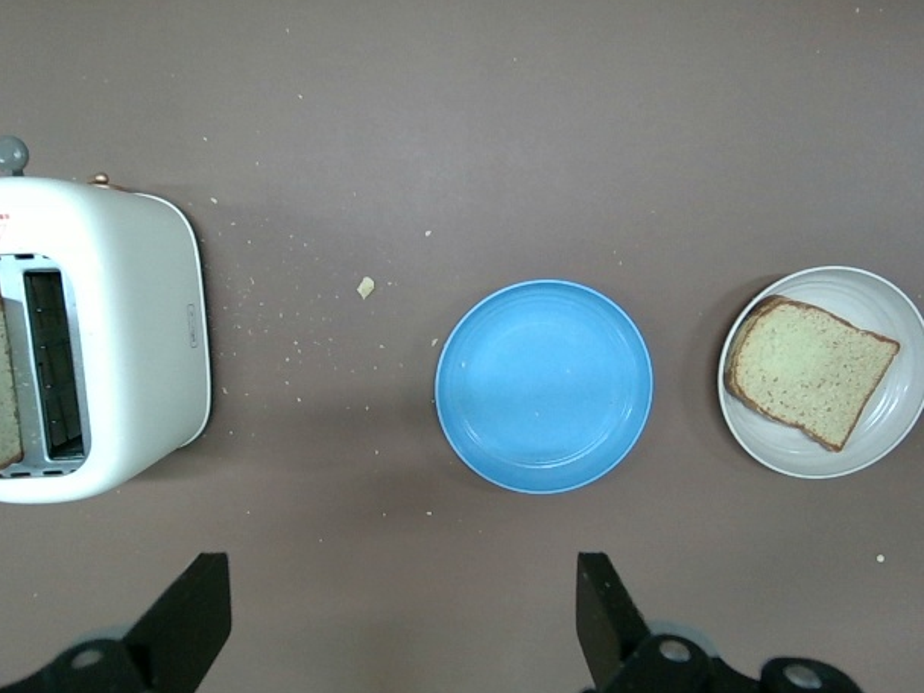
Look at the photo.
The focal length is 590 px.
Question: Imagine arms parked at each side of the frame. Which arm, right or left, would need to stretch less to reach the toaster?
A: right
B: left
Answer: B: left

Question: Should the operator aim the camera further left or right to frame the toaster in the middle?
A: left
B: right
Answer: A: left

